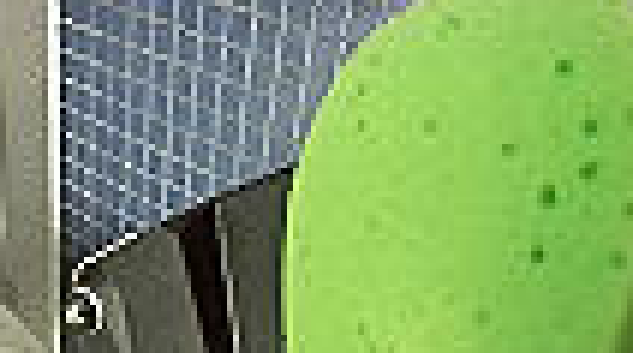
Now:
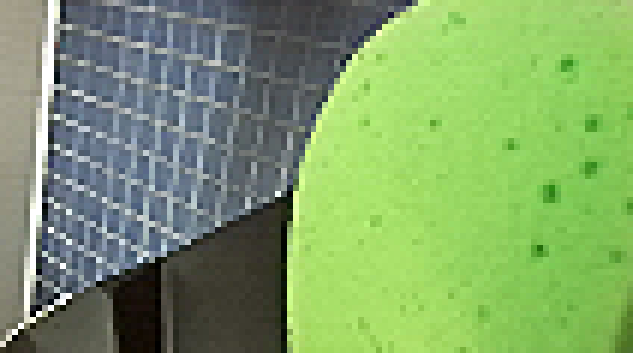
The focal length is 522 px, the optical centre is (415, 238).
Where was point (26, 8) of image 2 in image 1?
out of view
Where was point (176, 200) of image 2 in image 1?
[195, 135]
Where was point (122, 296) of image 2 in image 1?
[185, 235]
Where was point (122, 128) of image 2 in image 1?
[133, 62]
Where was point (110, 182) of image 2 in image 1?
[128, 116]
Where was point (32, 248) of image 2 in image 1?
[55, 177]
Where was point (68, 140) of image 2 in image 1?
[81, 74]
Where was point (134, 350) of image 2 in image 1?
[199, 278]
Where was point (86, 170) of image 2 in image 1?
[103, 104]
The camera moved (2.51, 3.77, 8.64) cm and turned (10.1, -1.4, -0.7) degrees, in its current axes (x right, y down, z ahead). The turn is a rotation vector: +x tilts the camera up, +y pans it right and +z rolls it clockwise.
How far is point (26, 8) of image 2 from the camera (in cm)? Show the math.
In image 1: out of view, so can't triangulate
Estimated depth ≈ 87.3 cm
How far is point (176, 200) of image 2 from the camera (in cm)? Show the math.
In image 1: (195, 135)
Lens distortion: small
Corrected for the turn = (195, 135) rotated by (-10.1, 1.4, 0.7) degrees = (215, 226)
Shift in x = 215 - 176 = 39 px
Pixels from centre = 215 - 415 = -200 px
Depth = (focal length × move right - pixels from centre × move ahead) / shift = (522 × 2.51 - (-200) × 8.64) / 39 = (1310.22 - (-1728)) / 39 = 3038.22 / 39 = 77.9 cm
